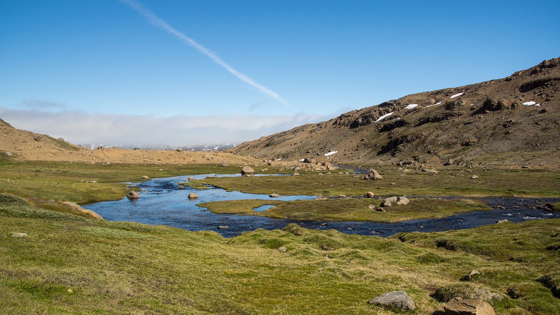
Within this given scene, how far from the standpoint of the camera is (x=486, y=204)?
198 feet

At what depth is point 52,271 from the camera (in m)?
15.7

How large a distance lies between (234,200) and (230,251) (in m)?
41.2

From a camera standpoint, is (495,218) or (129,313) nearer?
(129,313)

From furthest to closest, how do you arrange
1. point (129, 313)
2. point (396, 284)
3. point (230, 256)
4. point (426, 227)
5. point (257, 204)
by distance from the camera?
point (257, 204) → point (426, 227) → point (230, 256) → point (396, 284) → point (129, 313)

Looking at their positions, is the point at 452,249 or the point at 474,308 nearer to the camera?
the point at 474,308

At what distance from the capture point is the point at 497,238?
3189 cm

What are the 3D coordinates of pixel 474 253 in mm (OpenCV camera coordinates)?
(18481, 9189, 29172)

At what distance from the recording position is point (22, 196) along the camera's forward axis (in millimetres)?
40312

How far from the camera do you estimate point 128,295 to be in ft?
50.4

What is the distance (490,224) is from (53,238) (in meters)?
49.8

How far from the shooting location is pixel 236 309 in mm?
15883

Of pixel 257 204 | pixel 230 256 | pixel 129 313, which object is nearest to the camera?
pixel 129 313

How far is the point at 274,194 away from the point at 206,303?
61461mm

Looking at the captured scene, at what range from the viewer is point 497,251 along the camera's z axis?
1128 inches

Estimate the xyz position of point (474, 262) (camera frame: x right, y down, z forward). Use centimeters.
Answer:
(1636, 883, 2570)

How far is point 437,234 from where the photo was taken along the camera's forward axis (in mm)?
36594

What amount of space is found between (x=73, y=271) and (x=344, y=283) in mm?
16501

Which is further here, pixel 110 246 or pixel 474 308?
pixel 110 246

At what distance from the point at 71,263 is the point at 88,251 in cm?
242

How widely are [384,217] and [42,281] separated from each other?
47395 millimetres

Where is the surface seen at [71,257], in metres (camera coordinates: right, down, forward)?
(-12.44, 5.99, 18.28)

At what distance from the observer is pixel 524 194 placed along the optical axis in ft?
226
